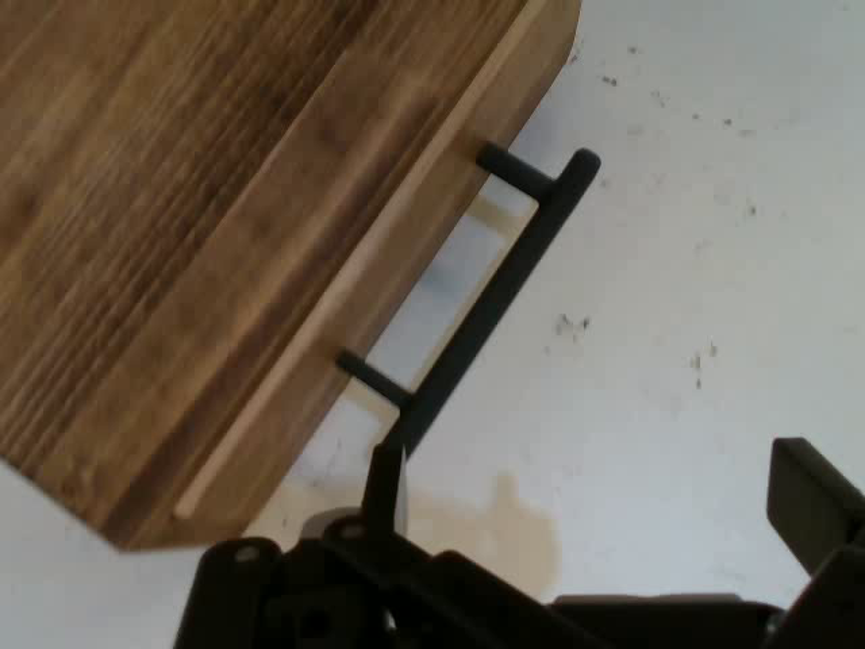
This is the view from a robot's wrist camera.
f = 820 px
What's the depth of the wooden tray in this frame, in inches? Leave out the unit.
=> 13.4
